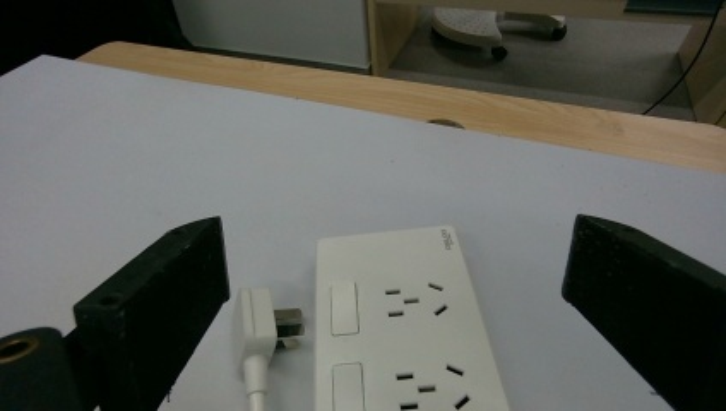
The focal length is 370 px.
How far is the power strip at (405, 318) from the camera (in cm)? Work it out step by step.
Actual span ≈ 8.3 cm
Endpoints: (317, 318), (480, 318)
Span in pixels = 480 - 317 = 163 px
Distance from the camera = focal length · actual span / span in pixels = 370 · 8.3 / 163 = 18.8 cm
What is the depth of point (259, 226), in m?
0.271
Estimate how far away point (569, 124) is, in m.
0.359
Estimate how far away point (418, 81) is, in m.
1.585
